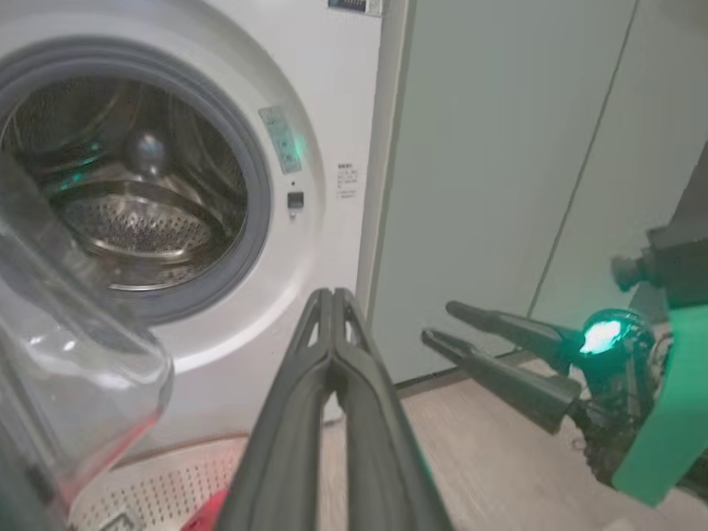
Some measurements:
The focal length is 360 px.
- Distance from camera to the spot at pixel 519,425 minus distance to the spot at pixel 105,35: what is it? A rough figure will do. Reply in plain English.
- By about 19 in.
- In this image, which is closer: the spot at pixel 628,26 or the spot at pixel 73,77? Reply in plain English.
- The closer one is the spot at pixel 73,77.
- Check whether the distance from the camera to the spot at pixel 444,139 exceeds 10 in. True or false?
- true
